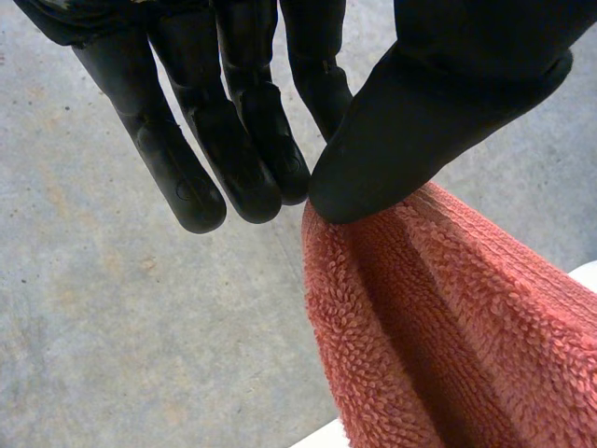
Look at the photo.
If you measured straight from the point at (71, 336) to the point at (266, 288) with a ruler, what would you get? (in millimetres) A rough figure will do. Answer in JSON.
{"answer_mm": 343}
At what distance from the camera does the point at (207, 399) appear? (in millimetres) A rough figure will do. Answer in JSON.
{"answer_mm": 646}
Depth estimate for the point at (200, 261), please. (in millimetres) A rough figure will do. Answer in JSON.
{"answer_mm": 683}
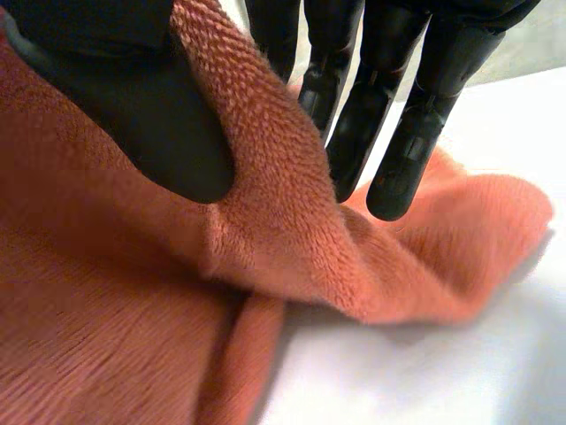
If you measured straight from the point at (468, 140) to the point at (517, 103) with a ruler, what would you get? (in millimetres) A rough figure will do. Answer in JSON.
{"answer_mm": 106}
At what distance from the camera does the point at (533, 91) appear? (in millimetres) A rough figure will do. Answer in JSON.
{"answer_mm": 470}
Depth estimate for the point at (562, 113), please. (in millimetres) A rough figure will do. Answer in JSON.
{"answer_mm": 391}
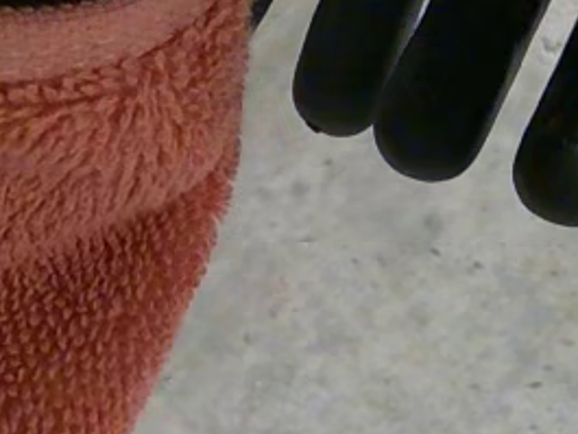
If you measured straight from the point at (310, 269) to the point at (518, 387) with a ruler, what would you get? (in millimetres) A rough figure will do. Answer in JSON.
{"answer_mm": 176}
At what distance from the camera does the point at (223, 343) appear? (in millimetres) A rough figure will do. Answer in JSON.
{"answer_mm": 671}
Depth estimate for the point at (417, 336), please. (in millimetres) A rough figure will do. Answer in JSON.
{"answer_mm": 646}
